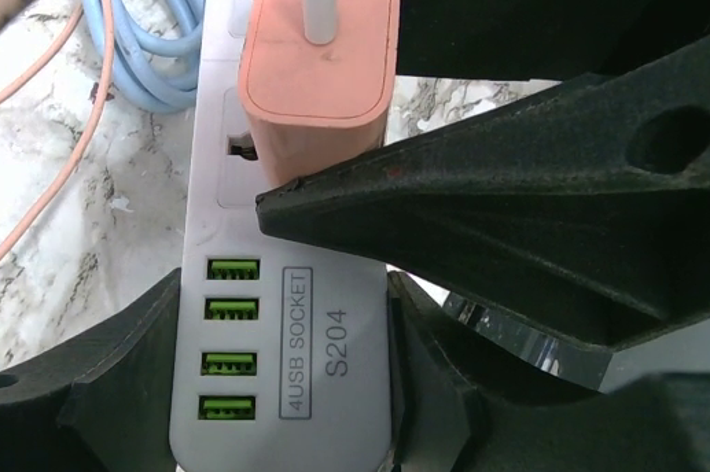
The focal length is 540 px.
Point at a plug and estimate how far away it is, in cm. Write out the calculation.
Position in the image: (316, 99)
Endpoints: (241, 59), (394, 69)
Apparent size = √((394 - 241)² + (69 - 59)²) = 153 px
Real size ≈ 2.7 cm
Distance from the camera = focal length × real size / apparent size = 540 × 2.7 / 153 = 9.5 cm
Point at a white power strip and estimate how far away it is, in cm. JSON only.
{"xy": [282, 397], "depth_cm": 11.8}
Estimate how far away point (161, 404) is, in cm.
11.2
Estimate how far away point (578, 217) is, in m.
0.093
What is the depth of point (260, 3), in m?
0.099
